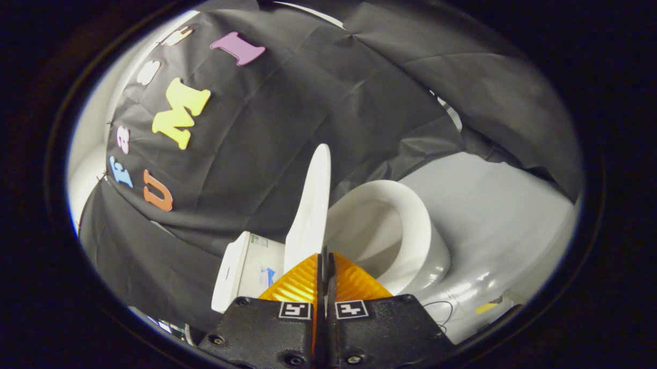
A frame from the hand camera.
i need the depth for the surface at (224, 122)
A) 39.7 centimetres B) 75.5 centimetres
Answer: B
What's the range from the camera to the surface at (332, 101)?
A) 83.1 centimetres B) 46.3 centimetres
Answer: A
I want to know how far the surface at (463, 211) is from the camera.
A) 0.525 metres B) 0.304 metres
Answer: A
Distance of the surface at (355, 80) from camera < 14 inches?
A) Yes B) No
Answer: B
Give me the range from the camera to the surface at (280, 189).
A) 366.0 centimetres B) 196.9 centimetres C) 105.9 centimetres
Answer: C
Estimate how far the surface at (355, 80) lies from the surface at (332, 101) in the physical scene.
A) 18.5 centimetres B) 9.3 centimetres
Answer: A
